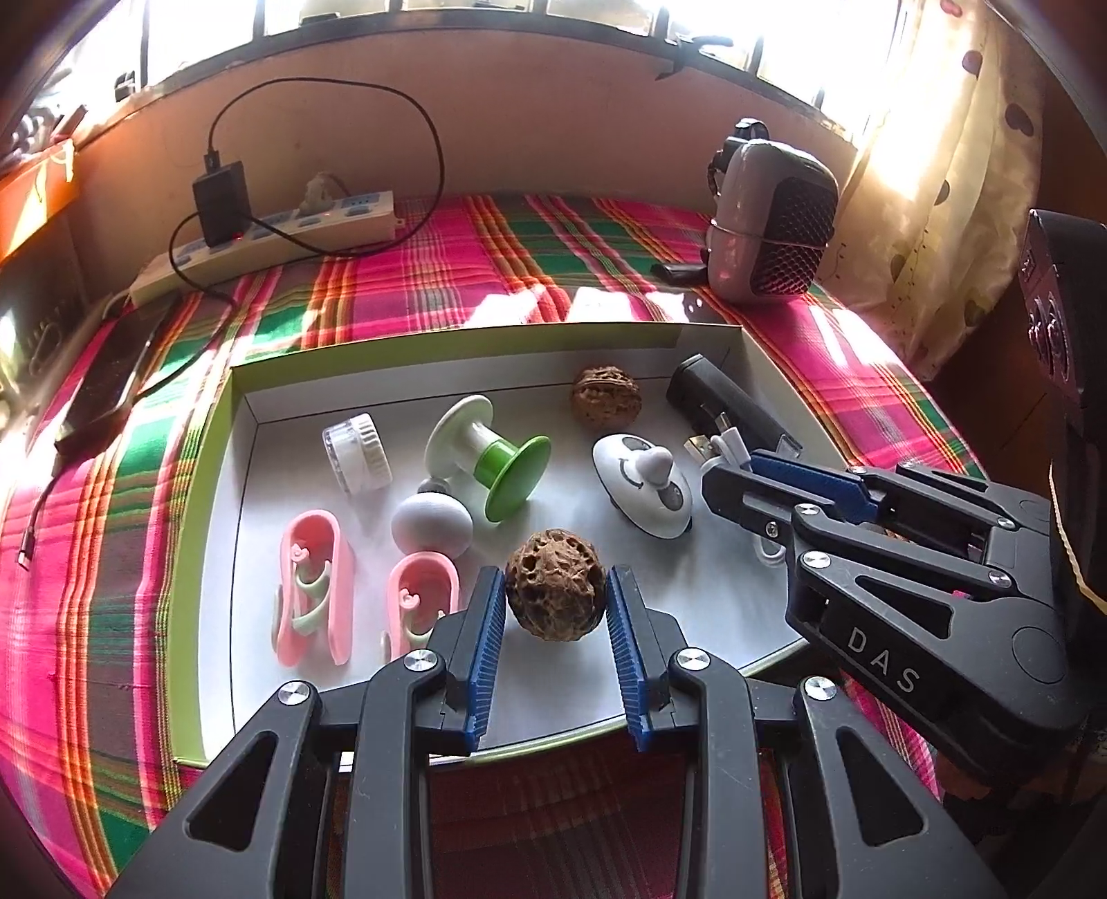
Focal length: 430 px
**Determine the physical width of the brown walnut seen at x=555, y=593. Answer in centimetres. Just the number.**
2.8

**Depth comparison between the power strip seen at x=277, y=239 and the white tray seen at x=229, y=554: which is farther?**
power strip

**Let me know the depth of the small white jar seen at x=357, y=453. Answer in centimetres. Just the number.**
13.0

